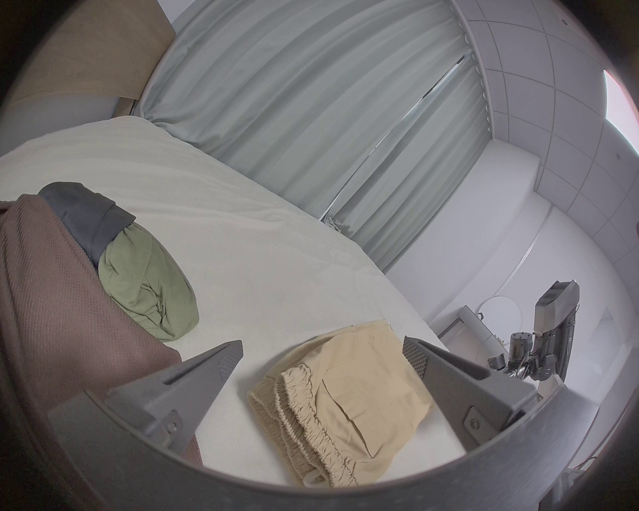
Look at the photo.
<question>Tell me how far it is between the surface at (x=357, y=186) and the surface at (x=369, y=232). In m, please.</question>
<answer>0.57</answer>
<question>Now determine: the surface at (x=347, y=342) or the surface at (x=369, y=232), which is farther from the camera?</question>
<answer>surface at (x=369, y=232)</answer>
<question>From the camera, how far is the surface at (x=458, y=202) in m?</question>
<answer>1.81</answer>
